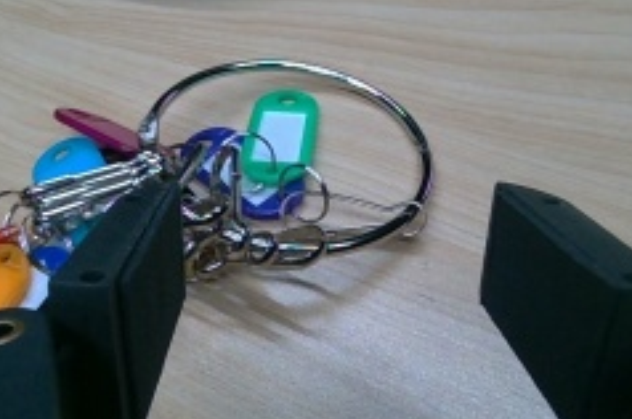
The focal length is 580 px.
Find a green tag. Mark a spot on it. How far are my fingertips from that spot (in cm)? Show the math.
Where the fingertips would meet: pixel (334, 237), depth ≈ 11.2 cm
Green tag: pixel (288, 112), depth ≈ 18.9 cm
Ahead = object depth − fingertip depth = 18.9 − 11.2 = 7.7 cm
Right of the fingertips ≈ -0.9 cm
Down from the fingertips ≈ -3.6 cm
Total distance = √(ahead² + right² + down²) = √(7.7² + (-0.9)² + (-3.6)²) = 8.5 cm
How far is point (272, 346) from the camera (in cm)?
13.9
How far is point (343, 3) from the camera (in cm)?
24.0
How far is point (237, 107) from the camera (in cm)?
20.1
